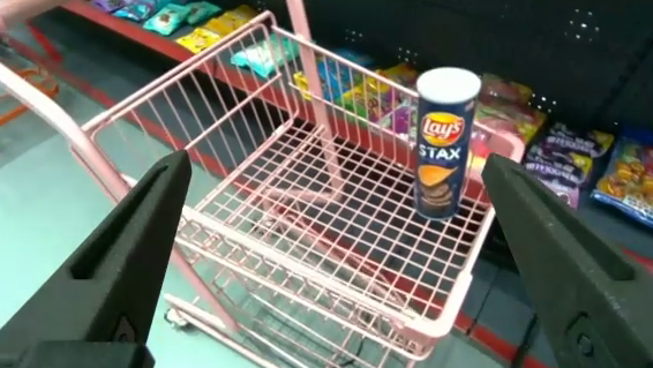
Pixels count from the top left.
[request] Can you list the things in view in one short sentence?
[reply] I can see a pink wire shopping cart, a Lay's Stax can, shelves of colorful snack packets, and the two dark jaws of my gripper.
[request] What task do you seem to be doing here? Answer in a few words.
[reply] Handling groceries with a shopping cart.
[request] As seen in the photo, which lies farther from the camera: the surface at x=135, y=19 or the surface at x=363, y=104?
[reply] the surface at x=135, y=19
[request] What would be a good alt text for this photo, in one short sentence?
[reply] A robot gripper reaches over a pink shopping cart holding a single can, beside a store shelf of snacks.
